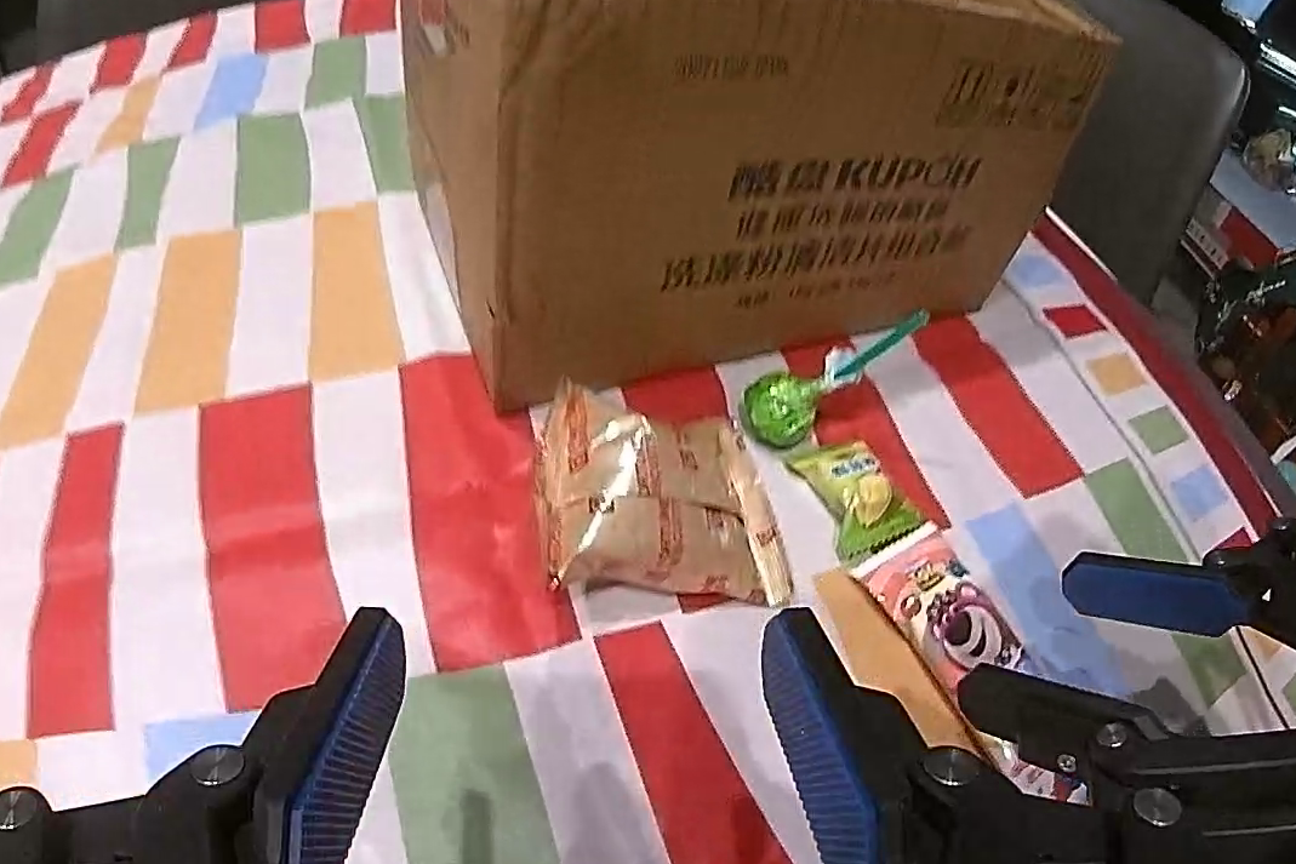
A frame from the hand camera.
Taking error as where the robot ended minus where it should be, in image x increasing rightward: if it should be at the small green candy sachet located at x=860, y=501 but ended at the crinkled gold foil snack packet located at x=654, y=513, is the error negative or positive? Negative.
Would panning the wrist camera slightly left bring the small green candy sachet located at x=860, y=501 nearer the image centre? No.
